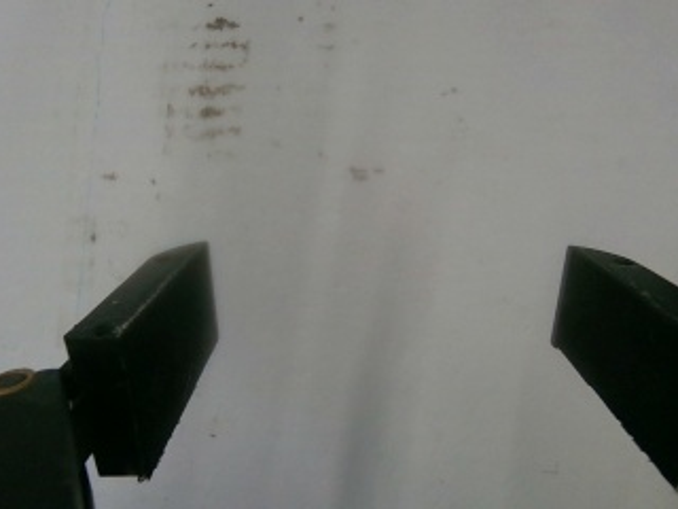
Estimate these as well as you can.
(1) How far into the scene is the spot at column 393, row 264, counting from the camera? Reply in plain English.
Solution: Its depth is about 8.7 in.
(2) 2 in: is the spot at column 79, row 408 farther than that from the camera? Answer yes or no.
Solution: Yes.
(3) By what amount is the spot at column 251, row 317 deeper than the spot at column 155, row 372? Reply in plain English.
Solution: 5.8 in behind.
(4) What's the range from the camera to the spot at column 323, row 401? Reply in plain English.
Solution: Approximately 8.7 in.
